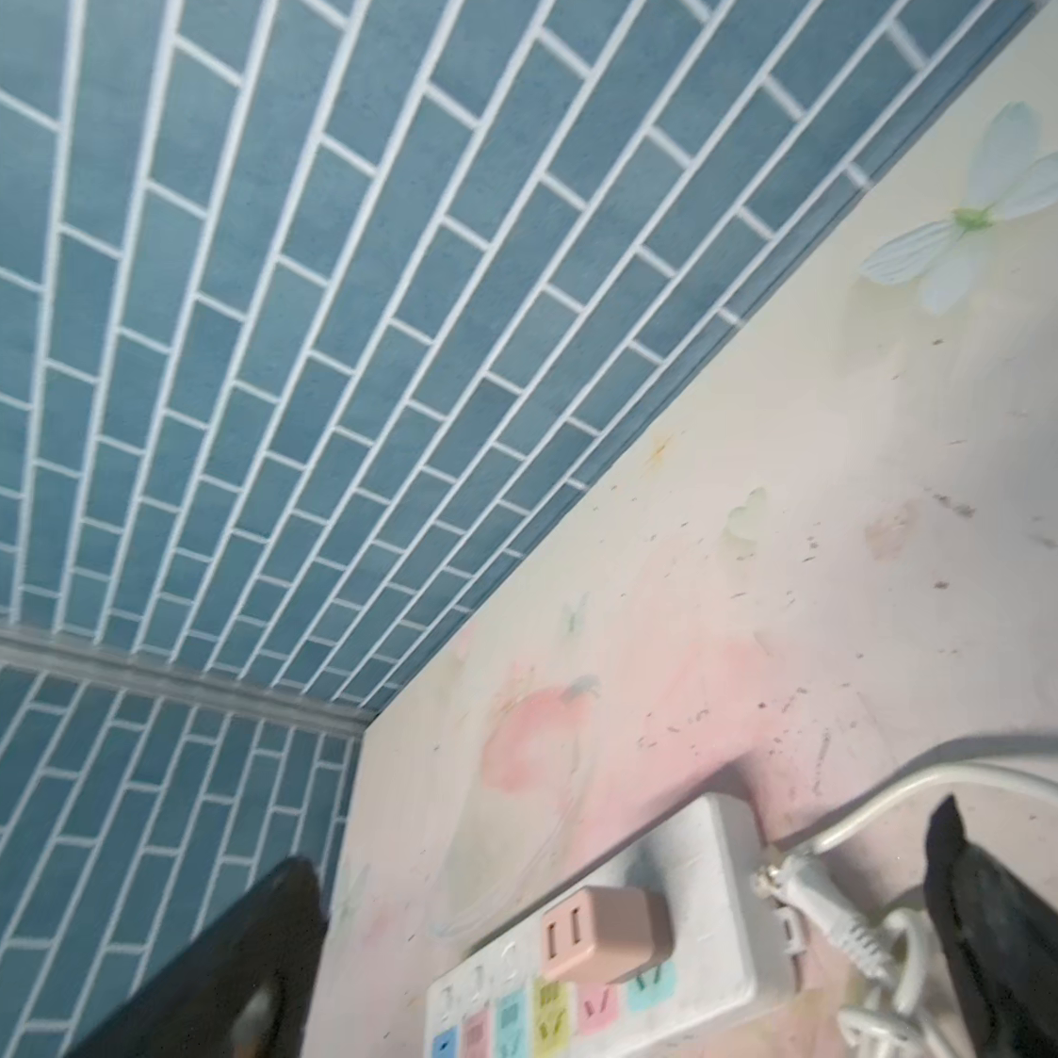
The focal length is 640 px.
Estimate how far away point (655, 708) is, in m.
0.408
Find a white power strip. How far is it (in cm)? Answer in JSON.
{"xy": [496, 1013], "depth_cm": 38.5}
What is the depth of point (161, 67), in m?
0.373
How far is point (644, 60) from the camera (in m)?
0.385
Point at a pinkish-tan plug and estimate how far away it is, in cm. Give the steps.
Pixel: (609, 937)
Endpoints: (542, 935), (670, 935)
Size in the image = 670 − 542 = 128 px
Actual size ≈ 5.8 cm
Distance = focal length × actual size / size in the image = 640 × 5.8 / 128 = 29.0 cm
